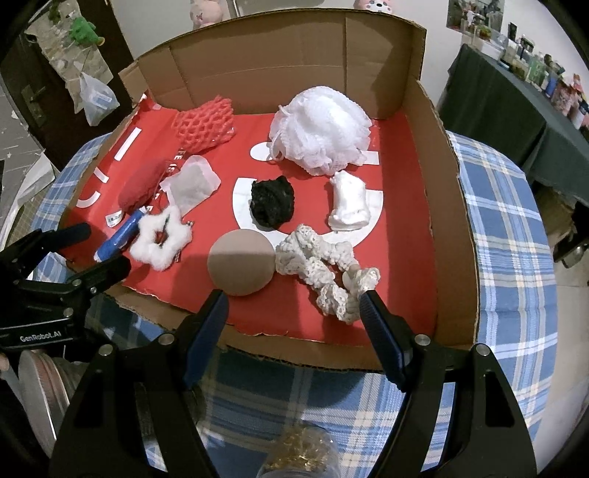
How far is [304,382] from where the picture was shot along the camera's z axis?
13.0 centimetres

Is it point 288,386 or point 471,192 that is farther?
point 471,192

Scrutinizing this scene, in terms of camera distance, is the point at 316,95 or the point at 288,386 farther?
the point at 316,95

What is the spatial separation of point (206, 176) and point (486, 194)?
0.297 m

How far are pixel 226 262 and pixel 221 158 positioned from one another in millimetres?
129

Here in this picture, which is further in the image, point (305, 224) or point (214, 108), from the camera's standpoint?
point (214, 108)

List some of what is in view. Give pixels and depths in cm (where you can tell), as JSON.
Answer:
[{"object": "cream crochet rope", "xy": [320, 268]}, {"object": "black scrunchie", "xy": [272, 202], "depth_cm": 15.9}, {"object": "blue plaid tablecloth", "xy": [508, 257]}, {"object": "tan round sponge", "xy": [241, 261], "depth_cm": 16.6}, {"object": "red net sponge", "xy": [204, 125]}, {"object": "blue roll", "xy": [118, 239], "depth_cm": 17.8}]

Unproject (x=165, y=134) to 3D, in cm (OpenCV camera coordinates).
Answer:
(-18.0, -14.1, 26.2)

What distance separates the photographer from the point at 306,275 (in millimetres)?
141

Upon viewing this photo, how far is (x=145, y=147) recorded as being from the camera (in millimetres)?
241

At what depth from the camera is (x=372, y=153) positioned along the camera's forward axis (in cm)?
21.7

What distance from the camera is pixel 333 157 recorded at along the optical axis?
0.179m

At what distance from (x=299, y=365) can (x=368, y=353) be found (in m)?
0.044

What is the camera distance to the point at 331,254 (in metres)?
0.148

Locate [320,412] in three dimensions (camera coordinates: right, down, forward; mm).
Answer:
(19, 120, 118)

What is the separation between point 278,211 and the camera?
0.533ft

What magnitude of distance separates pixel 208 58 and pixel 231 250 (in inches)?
9.30

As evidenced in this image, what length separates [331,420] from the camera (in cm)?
11.4
